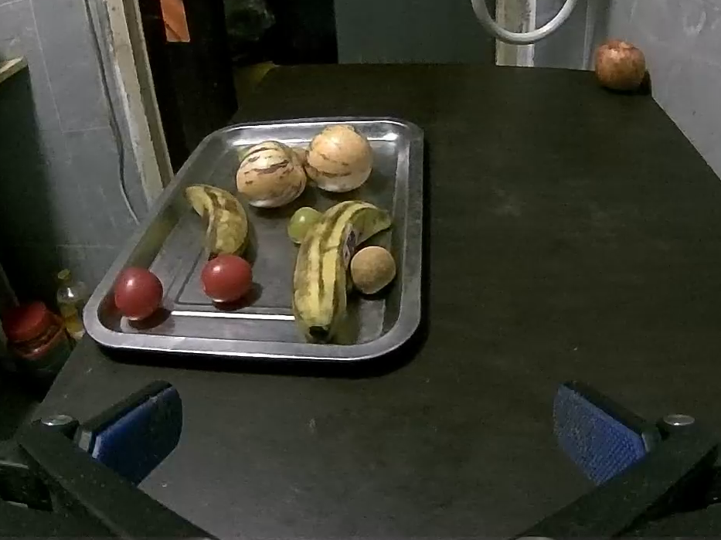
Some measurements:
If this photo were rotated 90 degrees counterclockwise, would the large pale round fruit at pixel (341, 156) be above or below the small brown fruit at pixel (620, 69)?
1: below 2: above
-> 1
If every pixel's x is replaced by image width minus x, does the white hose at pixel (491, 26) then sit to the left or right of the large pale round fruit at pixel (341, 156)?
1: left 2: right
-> 1
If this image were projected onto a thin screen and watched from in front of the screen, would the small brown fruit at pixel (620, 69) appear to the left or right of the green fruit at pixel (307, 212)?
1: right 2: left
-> 1
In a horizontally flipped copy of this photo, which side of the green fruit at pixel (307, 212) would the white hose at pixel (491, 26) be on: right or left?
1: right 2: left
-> 2
